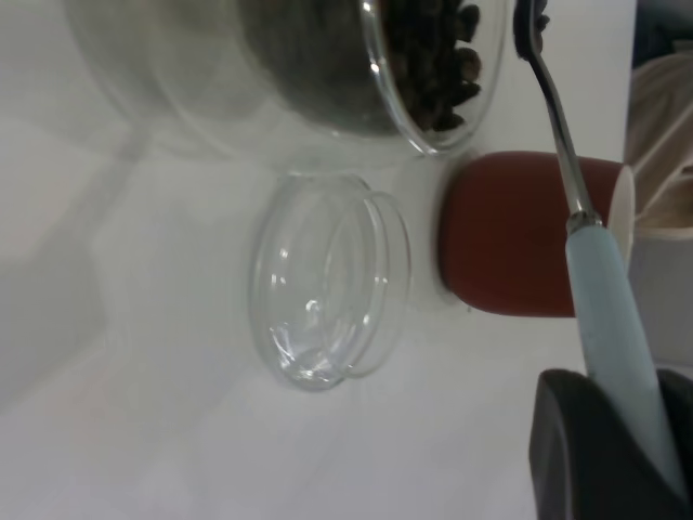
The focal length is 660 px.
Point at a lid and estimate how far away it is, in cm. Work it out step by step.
Pixel: (332, 262)
Edges: (330, 178), (330, 387)
Span in the image = 387 − 178 = 209 px
Real span ≈ 9.1 cm
Depth = focal length × real span ÷ span in the image = 660 × 9.1 ÷ 209 = 28.7 cm
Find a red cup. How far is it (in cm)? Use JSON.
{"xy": [504, 217], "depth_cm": 33.6}
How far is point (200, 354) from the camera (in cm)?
21.8
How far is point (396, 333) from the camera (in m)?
0.339
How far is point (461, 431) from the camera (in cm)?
43.8
